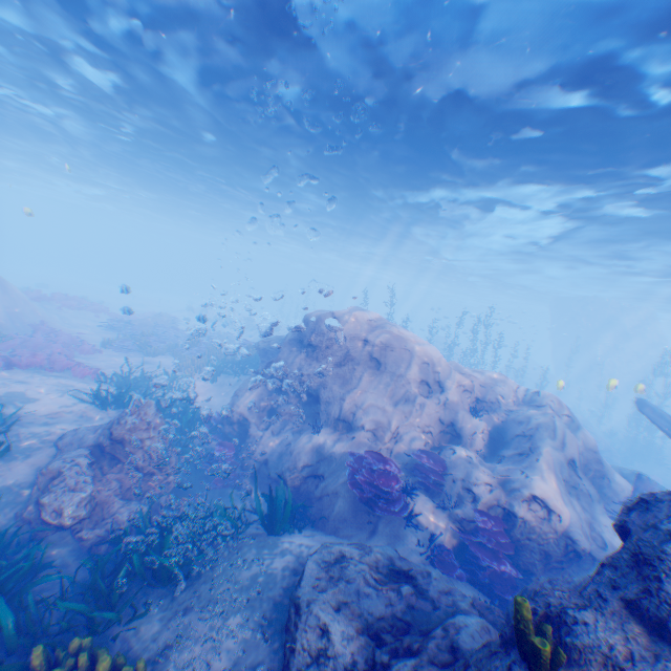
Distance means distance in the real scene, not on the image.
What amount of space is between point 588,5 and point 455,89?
12.0ft

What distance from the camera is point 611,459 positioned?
77.0 feet

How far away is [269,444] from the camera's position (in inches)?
438

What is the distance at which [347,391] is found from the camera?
36.7 feet

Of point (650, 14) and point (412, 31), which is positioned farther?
point (412, 31)

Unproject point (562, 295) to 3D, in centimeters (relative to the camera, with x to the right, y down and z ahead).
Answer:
(2880, -512, 4256)

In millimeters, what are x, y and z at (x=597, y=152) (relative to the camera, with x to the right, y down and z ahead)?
(9131, -6386, 11711)

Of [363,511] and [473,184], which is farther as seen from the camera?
[473,184]

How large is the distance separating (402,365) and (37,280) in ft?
188

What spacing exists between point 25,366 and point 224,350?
1067 cm

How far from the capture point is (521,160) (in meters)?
13.3

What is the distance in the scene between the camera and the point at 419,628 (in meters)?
4.67

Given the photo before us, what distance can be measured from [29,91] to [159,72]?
9.76 m

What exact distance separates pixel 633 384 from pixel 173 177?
51904 millimetres

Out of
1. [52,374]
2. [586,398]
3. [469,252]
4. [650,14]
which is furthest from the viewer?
[586,398]

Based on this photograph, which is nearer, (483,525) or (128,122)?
(483,525)

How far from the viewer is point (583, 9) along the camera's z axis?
23.0 feet

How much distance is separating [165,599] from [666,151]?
58.8ft

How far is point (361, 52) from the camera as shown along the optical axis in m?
9.48

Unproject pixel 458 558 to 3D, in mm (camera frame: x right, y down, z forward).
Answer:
(2837, 5131, 7727)

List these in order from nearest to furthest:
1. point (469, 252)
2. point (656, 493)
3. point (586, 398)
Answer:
point (656, 493) → point (469, 252) → point (586, 398)

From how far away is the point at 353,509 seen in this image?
321 inches

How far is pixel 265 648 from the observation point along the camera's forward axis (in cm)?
478
